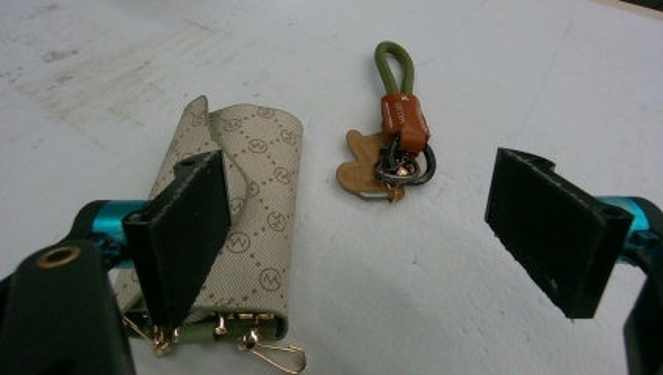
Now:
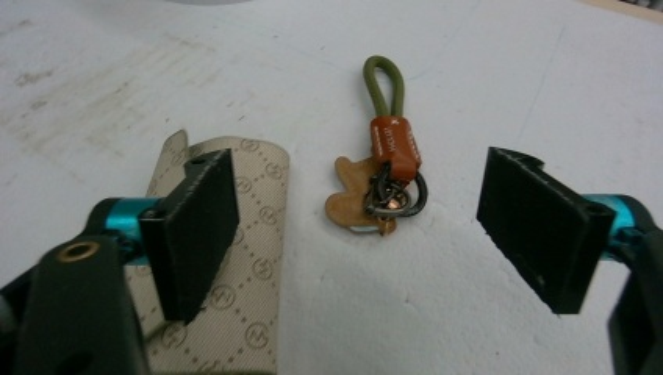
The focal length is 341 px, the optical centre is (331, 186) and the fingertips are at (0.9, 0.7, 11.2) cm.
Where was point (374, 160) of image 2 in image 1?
[384, 133]
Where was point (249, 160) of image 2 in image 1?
[264, 125]
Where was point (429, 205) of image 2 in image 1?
[436, 177]
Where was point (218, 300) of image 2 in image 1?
[233, 245]
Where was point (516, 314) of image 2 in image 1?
[521, 278]
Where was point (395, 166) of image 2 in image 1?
[404, 137]
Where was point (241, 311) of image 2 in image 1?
[255, 256]
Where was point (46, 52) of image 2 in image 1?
[72, 33]
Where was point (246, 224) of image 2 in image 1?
[260, 180]
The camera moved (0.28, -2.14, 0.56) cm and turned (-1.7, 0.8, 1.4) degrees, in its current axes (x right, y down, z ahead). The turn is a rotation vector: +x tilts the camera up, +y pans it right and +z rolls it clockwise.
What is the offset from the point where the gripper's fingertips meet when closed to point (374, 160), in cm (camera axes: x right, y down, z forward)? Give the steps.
Match in image 1: (384, 133)
Lens distortion: small
Corrected for the turn = (384, 133) rotated by (1.7, -0.8, -1.4) degrees = (378, 121)
Parallax in y = 121 − 160 = -39 px
Pixels from centre = 121 − 186 = -65 px
Depth = (focal length × move down − pixels from centre × move ahead) ÷ parallax = (341 × (-2.14) − (-65) × 0.56) ÷ (-39) = (-729.74 − (-36.4)) ÷ (-39) = -693.34 ÷ (-39) = 17.8 cm
Right of the camera = (x − centre x) × depth ÷ focal length = (374 − 331) × 17.8 ÷ 341 = 2.2 cm
Down from the camera = (y − centre y) × depth ÷ focal length = (160 − 186) × 17.8 ÷ 341 = -1.4 cm
From the fingertips = (right, down, depth) − fingertips = (2.2, -1.4, 17.8) − (0.9, 0.7, 11.2) = (1.3, -2.1, 6.6) cm
If I closed now, would that point be between the fingertips? no
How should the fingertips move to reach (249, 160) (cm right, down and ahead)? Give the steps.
Match in image 1: (264, 125)
Lens distortion: small
Corrected for the turn = (264, 125) rotated by (1.7, -0.8, -1.4) degrees = (257, 116)
Parallax in y = 116 − 160 = -44 px
Pixels from centre = 116 − 186 = -70 px
Depth = (focal length × move down − pixels from centre × move ahead) ÷ parallax = (341 × (-2.14) − (-70) × 0.56) ÷ (-44) = (-729.74 − (-39.2)) ÷ (-44) = -690.54 ÷ (-44) = 15.7 cm
Right of the camera = (x − centre x) × depth ÷ focal length = (249 − 331) × 15.7 ÷ 341 = -3.8 cm
Down from the camera = (y − centre y) × depth ÷ focal length = (160 − 186) × 15.7 ÷ 341 = -1.2 cm
From the fingertips = (right, down, depth) − fingertips = (-3.8, -1.2, 15.7) − (0.9, 0.7, 11.2) = (-4.7, -1.9, 4.5) cm
If I closed now, would that point be between the fingertips? no
